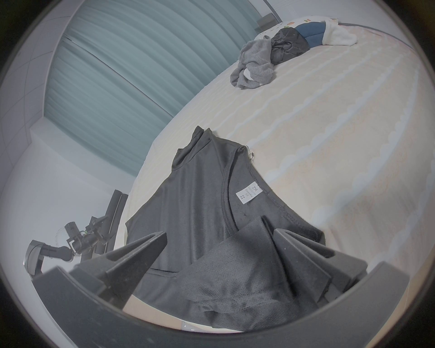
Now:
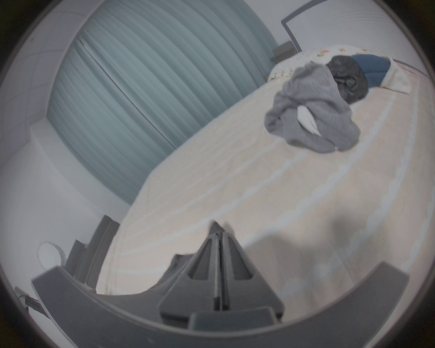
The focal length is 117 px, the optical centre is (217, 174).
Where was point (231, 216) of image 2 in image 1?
[208, 126]
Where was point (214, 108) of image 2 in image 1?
[205, 78]
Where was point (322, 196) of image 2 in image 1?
[245, 103]
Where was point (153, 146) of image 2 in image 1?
[153, 119]
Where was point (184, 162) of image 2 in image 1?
[183, 120]
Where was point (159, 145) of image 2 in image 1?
[159, 117]
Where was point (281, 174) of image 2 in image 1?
[232, 103]
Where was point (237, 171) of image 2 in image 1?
[213, 109]
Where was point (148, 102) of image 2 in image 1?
[144, 80]
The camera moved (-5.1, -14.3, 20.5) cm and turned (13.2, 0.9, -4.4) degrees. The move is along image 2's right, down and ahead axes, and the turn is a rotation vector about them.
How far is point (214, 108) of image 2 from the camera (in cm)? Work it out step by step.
Same point in image 1: (205, 78)
Lens distortion: too large to triangulate
Estimated depth ≈ 118.8 cm
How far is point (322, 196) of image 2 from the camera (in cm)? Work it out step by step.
Same point in image 1: (245, 103)
Lens distortion: too large to triangulate
Estimated depth ≈ 12.0 cm
